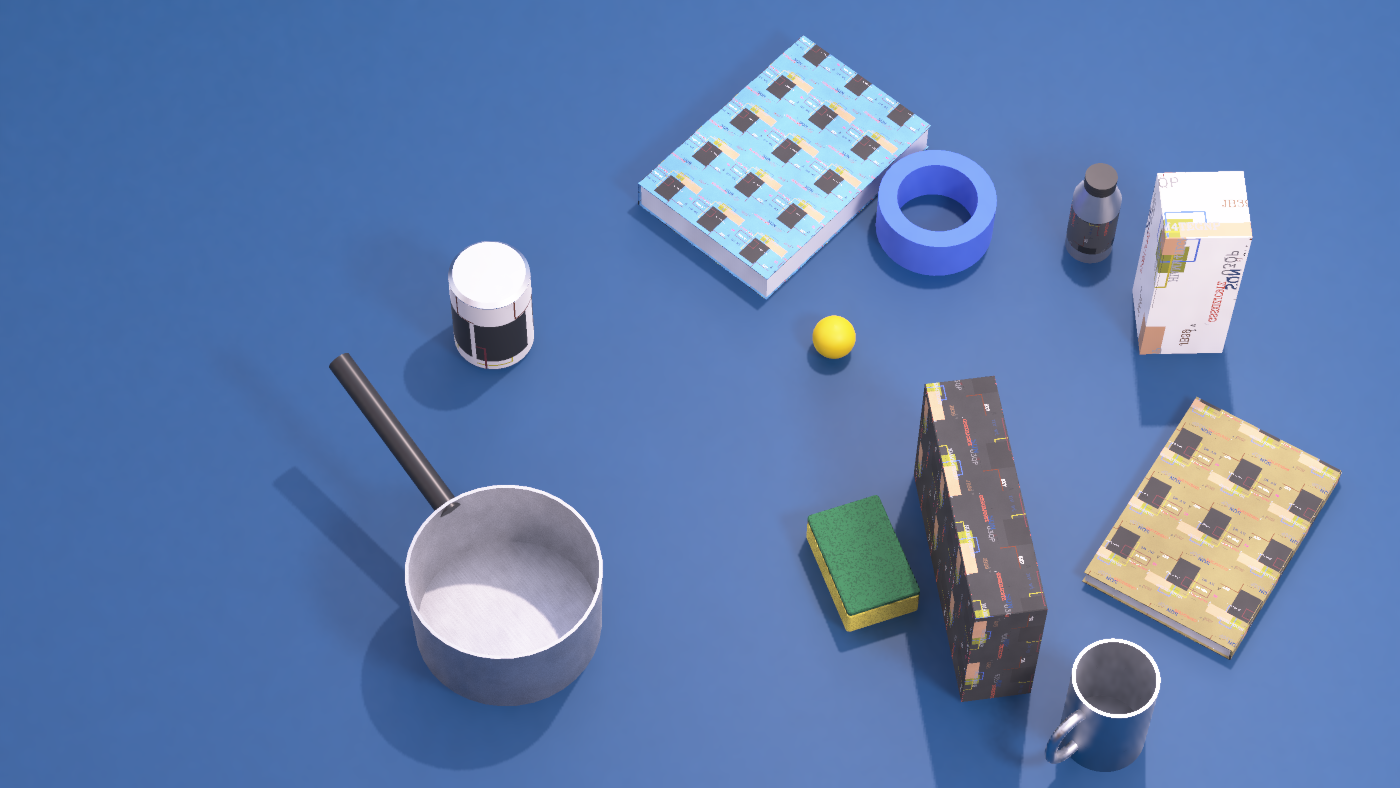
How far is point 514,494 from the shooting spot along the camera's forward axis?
2.908 m

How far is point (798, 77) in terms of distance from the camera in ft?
10.532

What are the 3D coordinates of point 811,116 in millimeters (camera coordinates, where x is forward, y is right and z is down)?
(3186, 107, -265)

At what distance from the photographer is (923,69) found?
3.260 m

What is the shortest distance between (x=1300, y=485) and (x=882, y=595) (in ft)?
1.315

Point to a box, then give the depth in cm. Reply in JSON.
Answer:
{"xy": [1191, 262], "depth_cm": 295.9}

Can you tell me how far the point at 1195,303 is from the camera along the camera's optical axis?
301.7 centimetres

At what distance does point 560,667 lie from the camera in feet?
9.393

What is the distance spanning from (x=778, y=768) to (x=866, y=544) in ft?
0.716

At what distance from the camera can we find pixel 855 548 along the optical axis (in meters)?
2.937

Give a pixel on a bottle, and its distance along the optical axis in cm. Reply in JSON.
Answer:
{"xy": [1094, 215], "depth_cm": 307.6}

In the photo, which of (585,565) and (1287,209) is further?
(1287,209)

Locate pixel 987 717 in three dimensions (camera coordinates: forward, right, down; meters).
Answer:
(2.892, 0.250, 0.281)

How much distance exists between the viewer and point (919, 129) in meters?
3.179

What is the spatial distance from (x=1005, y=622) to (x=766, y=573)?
0.888 ft

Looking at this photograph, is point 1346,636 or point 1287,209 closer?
point 1346,636

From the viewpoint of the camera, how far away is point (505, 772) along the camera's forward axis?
2861 mm

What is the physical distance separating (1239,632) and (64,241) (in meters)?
1.152
